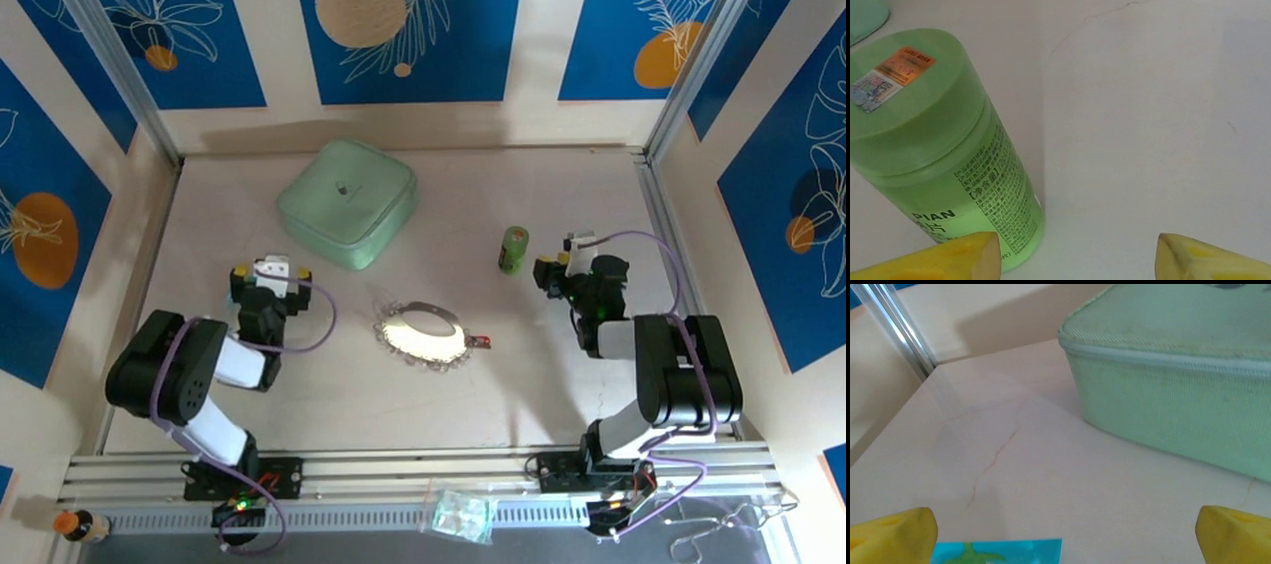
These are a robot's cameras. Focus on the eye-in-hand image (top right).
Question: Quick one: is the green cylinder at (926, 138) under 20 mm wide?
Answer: nope

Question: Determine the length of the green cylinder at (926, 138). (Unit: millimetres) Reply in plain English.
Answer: Around 112 mm long.

